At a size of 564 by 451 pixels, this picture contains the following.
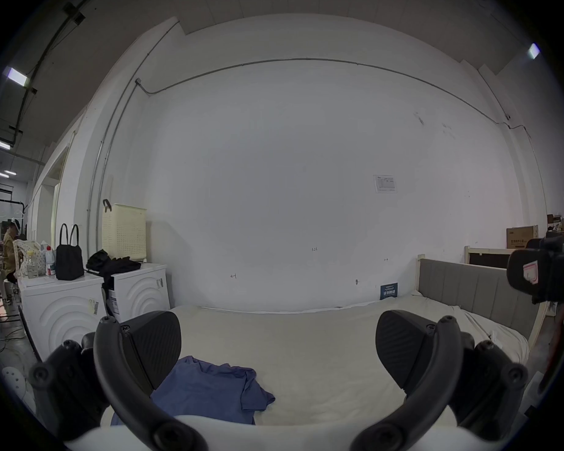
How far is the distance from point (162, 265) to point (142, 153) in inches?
56.07

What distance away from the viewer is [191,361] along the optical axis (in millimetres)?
532

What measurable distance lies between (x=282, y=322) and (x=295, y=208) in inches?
32.94

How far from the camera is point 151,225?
143.4 centimetres

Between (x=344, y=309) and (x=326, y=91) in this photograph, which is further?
(x=326, y=91)

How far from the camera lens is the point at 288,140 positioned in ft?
4.536

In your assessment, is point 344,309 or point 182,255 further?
point 182,255

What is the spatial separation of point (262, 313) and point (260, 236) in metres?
0.593

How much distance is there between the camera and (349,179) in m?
1.319

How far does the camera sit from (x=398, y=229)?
4.144ft

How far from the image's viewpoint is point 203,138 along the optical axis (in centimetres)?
145.8

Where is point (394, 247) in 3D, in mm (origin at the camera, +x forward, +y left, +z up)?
(1256, -949, -181)

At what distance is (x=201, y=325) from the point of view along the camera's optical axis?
0.906 metres

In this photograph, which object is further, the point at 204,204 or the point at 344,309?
the point at 204,204

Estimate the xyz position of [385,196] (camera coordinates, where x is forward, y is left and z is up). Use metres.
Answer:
(1.288, -0.868, 0.248)

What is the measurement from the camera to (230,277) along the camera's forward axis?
1.334 meters

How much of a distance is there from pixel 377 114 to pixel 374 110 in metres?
0.054

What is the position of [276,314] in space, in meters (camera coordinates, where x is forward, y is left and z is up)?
(1.147, 0.039, -0.645)

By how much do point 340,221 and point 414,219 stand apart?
0.727 metres

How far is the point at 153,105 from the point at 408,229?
3385 mm

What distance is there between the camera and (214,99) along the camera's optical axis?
1494mm
